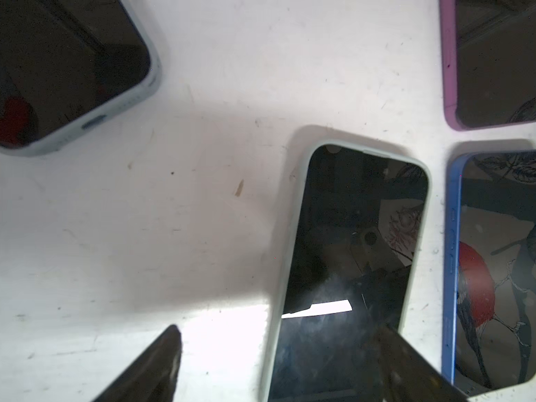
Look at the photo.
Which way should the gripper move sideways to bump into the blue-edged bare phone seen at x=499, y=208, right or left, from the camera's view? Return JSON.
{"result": "right"}
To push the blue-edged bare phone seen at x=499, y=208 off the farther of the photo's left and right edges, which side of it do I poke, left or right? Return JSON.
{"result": "right"}
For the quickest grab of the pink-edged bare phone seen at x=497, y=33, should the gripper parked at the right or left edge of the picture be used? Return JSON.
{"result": "right"}
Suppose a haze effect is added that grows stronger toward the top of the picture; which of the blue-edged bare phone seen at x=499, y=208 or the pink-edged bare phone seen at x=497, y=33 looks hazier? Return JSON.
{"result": "the pink-edged bare phone"}
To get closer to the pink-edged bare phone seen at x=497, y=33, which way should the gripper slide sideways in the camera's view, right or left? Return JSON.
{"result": "right"}
